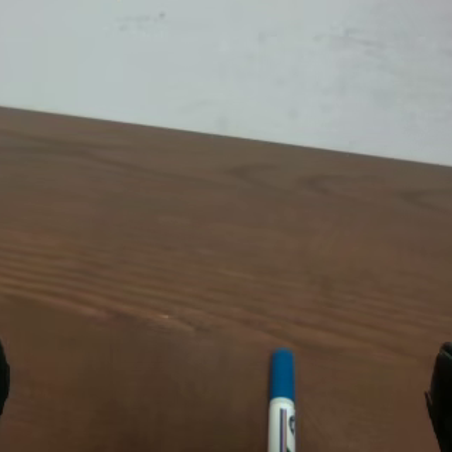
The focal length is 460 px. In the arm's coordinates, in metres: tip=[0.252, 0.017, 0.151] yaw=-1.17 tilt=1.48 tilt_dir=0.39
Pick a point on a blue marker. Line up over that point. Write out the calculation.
Blue marker: pixel (280, 406)
Where the gripper would land: below the image
Error right in the image ≈ 0.051 m
Error up in the image ≈ 0.097 m
Image right, in the arm's axes = (cos(yaw), sin(yaw)) = (cos(-1.17), sin(-1.17)) = (0.390, -0.921)
Image up, in the arm's axes = (-sin(yaw), cos(yaw)) = (0.921, 0.390)
Move = error right × image right + error up × image up = 0.051 × (0.390, -0.921) + 0.097 × (0.921, 0.390) = (0.109, -0.009) m
Goal = tip + move = (0.252, 0.017) + (0.109, -0.009) = (0.361, 0.008) m
Length of the move = √(0.109² + (-0.009)²) = 0.109 m
Lined up already (within 0.02 m)? 0.109 ≥ 0.02, so no
